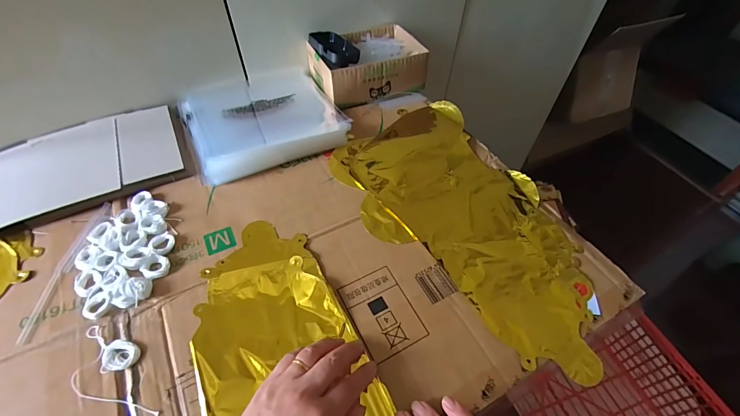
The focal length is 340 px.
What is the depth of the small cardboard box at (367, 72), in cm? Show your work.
Edges: (312, 79), (429, 52)
Real size ≈ 21.9 cm
Size in the image = √((429 - 312)² + (79 - 52)²) = 120 px
Depth = focal length · real size / size in the image = 340 · 21.9 / 120 = 62.0 cm
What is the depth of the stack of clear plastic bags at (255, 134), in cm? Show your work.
Edges: (199, 167), (351, 119)
Real size ≈ 26.2 cm
Size in the image = √((351 - 199)² + (167 - 119)²) = 159 px
Depth = focal length · real size / size in the image = 340 · 26.2 / 159 = 56.0 cm
